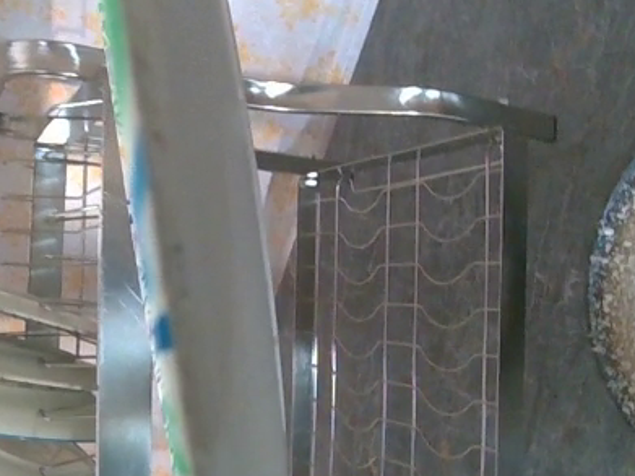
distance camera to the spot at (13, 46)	38 cm
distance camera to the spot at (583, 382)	50 cm
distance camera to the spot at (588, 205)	50 cm
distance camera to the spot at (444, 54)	64 cm
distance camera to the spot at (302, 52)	72 cm
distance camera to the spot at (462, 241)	57 cm
